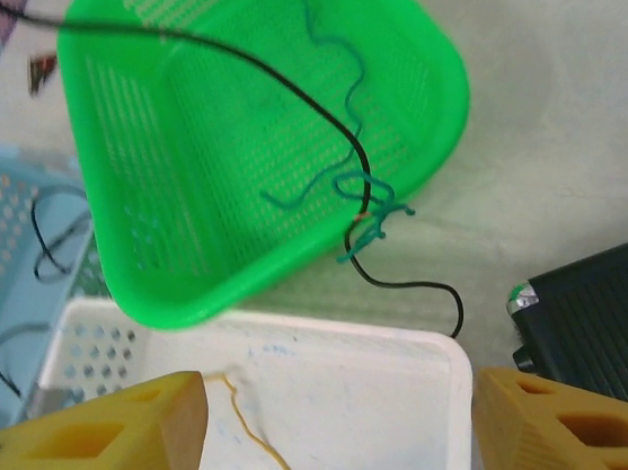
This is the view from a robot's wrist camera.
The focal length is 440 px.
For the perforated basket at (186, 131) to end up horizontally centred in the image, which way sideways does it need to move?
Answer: right
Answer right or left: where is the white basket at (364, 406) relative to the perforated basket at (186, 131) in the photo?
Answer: right
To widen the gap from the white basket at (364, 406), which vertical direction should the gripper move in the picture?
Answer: up
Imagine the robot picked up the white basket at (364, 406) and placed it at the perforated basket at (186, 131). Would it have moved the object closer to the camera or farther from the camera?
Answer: farther
